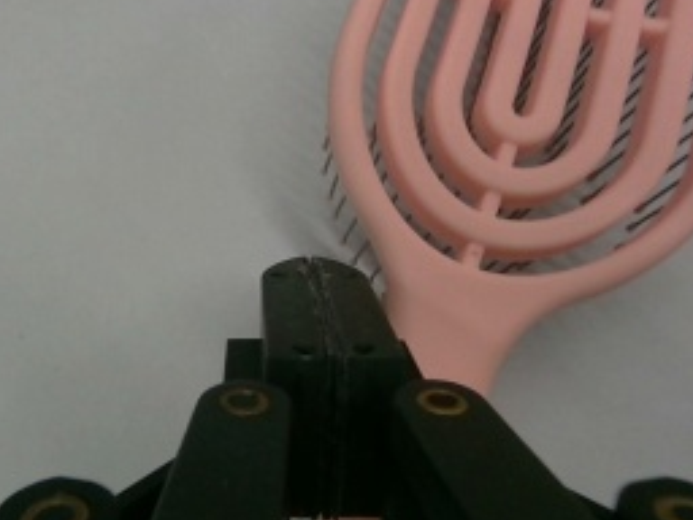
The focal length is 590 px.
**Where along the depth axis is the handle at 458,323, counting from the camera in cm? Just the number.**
8.5

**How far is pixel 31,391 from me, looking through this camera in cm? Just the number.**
11.5

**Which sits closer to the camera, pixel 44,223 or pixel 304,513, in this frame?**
pixel 304,513

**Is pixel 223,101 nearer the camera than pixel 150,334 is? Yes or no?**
No

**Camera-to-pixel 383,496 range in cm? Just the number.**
7.8

